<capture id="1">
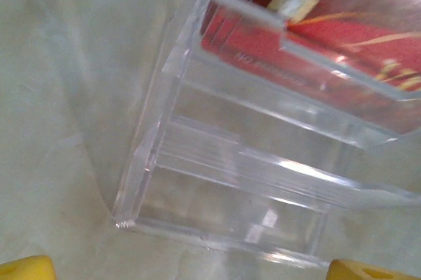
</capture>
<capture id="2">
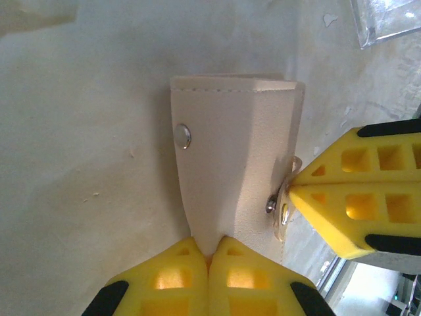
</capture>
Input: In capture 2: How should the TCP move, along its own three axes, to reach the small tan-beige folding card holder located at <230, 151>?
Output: The move is 0.7 cm to the right, 3.9 cm up and 0.5 cm forward.
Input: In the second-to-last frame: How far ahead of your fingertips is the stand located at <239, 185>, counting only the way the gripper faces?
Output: About 5.7 cm, forward only.
